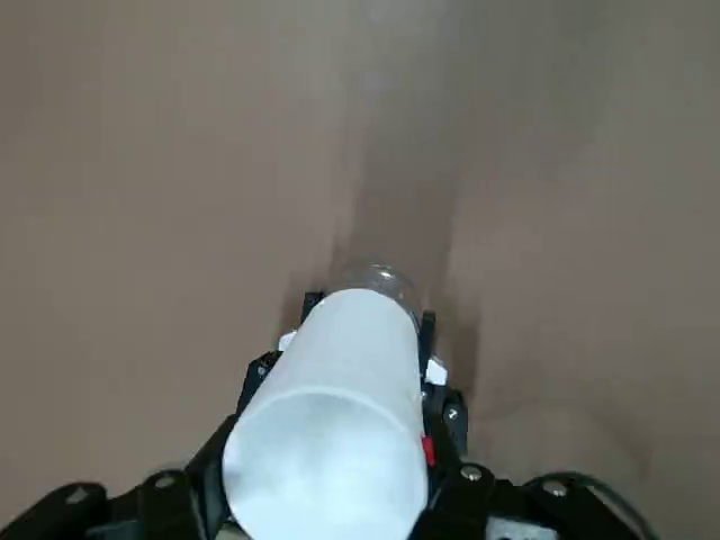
### What's the camera depth reading for the point at 221,64? (Unit: centimeters)
28.3 cm

### From where the camera stands, is the point at 645,101 or the white lid at 339,406 closer?
The white lid at 339,406

### Could you estimate how far the point at 677,118 is from the camera? (Unit: centimeters)
25.7 cm

### How far do you reckon the white lid at 339,406 is from the point at 236,194? (Unit: centimeters)
21.6 cm

### Depth estimate for the point at 236,194, please. (Unit: centimeters)
29.5 cm

### What's the straight distance from the point at 645,101 over to the point at 221,64? (Unit: centimeters)
26.4 cm

### What is the depth value of the point at 578,35? (Unit: centimeters)
25.6 cm

### Camera distance of the point at 646,36? (Unit: centimeters)
25.2 cm

